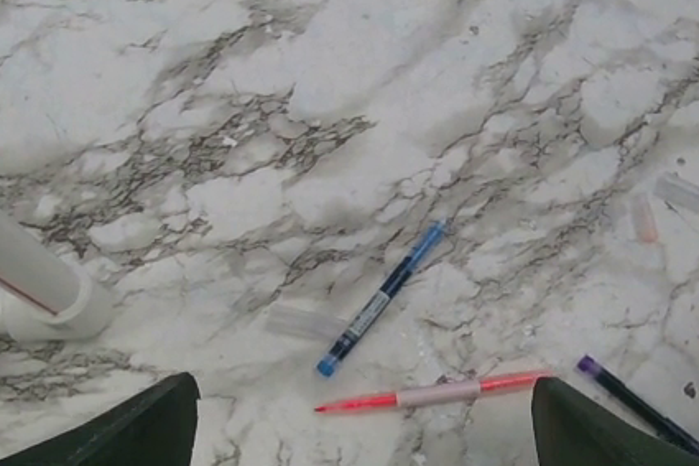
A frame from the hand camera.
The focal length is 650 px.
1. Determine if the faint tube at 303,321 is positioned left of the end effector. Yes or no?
Yes
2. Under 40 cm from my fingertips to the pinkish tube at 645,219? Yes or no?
Yes
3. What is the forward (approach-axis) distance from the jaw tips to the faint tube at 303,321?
Something like 14.5 cm.
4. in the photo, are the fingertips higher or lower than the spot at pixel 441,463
In the photo, the fingertips appear higher than the spot at pixel 441,463.
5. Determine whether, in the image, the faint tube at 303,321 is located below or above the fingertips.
The faint tube at 303,321 appears above the fingertips in the image.
